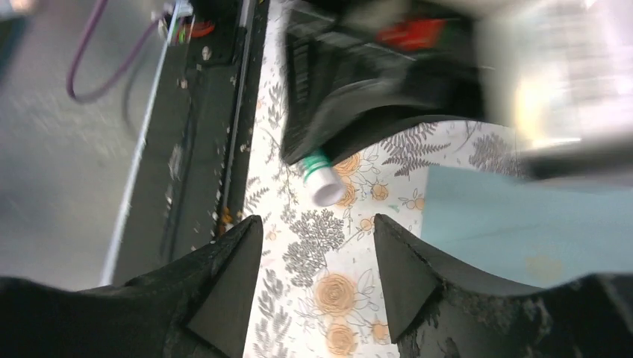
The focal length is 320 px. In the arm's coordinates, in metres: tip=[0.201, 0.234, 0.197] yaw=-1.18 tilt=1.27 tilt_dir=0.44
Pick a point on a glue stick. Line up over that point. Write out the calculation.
Glue stick: pixel (324, 186)
Spot straight below the gripper: (350, 272)
Gap right in the image ≈ 0.001 m
Gap up in the image ≈ 0.024 m
Image right, in the arm's axes = (cos(yaw), sin(yaw)) = (cos(-1.18), sin(-1.18)) = (0.381, -0.925)
Image up, in the arm's axes = (-sin(yaw), cos(yaw)) = (0.925, 0.381)
Move = gap right * image right + gap up * image up = 0.001 * (0.381, -0.925) + 0.024 * (0.925, 0.381) = (0.023, 0.008) m
New position = tip + move = (0.201, 0.234) + (0.023, 0.008) = (0.224, 0.242) m
Length of the move = sqrt(0.023^2 + 0.008^2) = 0.024 m
Lined up before moving (within 0.02 m)? 0.024 >= 0.02, so no
